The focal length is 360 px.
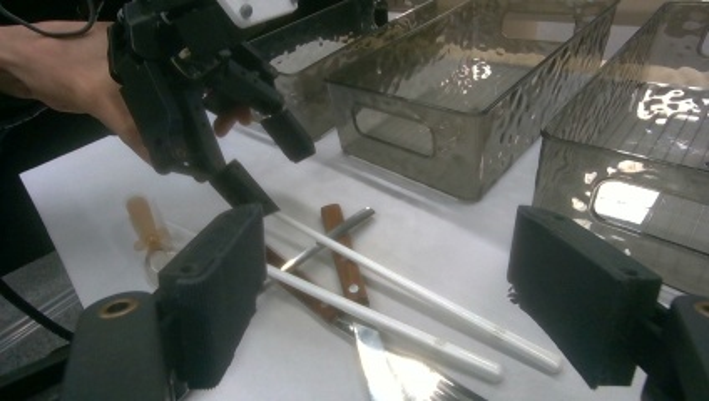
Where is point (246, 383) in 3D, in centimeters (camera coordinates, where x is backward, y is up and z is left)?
(-20.0, -10.1, 5.9)

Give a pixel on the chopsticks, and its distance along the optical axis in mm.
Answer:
(405,283), 228 mm

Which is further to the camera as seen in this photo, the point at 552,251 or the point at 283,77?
the point at 283,77

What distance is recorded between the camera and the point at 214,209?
1.078 ft

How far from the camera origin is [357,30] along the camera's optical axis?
0.581 metres

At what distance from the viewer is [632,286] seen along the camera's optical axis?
6.6 centimetres

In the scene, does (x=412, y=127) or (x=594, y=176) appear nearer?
(x=594, y=176)

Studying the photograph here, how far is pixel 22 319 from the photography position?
1.122 metres

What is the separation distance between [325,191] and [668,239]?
23.4 cm

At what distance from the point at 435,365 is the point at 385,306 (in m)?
0.045

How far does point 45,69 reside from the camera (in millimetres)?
226

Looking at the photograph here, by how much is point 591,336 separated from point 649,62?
399 millimetres

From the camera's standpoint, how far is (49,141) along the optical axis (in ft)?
3.593

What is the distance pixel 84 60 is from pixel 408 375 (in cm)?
26.7

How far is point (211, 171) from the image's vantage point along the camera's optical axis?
0.681 ft

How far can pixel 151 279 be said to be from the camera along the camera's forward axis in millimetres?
271

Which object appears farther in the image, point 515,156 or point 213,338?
point 515,156

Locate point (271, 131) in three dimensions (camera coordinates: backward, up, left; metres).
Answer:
(-0.272, 0.052, 0.062)
